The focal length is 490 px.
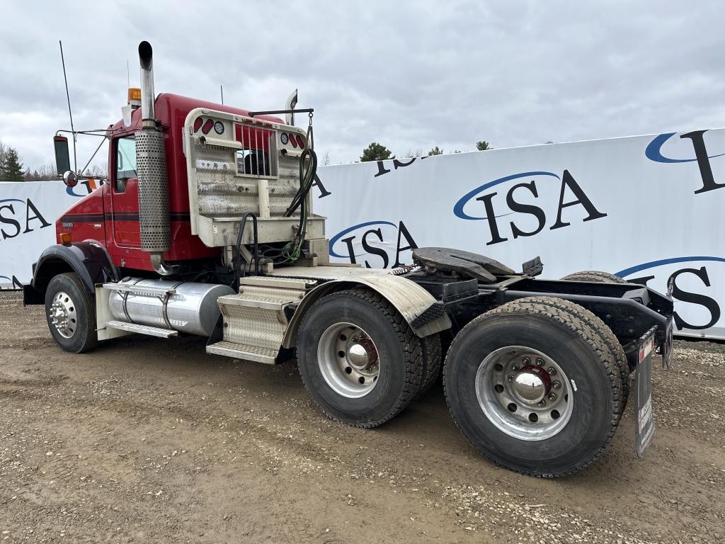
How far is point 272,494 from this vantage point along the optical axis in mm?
3029

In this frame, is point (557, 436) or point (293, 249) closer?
point (557, 436)

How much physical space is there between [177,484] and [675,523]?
2937 millimetres

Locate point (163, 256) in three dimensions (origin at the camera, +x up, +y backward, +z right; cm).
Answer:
(17, -541, -218)

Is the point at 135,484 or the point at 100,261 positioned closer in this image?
the point at 135,484

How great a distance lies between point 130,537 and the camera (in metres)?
2.64

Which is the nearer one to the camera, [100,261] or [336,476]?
[336,476]

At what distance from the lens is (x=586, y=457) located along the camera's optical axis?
2.97 metres

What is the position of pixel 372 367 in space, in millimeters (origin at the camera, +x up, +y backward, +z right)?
(-775, -3994, 83)

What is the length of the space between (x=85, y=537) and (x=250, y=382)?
250 centimetres

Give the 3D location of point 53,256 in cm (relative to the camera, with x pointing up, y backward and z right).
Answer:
(20, -618, -386)

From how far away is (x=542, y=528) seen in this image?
268 centimetres

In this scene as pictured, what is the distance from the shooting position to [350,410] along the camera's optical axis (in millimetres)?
3934

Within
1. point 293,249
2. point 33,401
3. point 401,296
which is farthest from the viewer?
point 293,249

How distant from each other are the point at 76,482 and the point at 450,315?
9.40 feet

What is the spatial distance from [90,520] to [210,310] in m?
2.50

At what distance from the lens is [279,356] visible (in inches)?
175

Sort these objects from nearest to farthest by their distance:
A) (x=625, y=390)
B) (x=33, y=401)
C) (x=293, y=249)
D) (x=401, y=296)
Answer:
(x=625, y=390)
(x=401, y=296)
(x=33, y=401)
(x=293, y=249)

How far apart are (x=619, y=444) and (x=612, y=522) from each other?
1.02 m

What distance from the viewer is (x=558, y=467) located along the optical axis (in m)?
3.06

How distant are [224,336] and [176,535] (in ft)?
7.90

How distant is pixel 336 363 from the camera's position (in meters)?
4.15

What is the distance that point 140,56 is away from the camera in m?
4.78
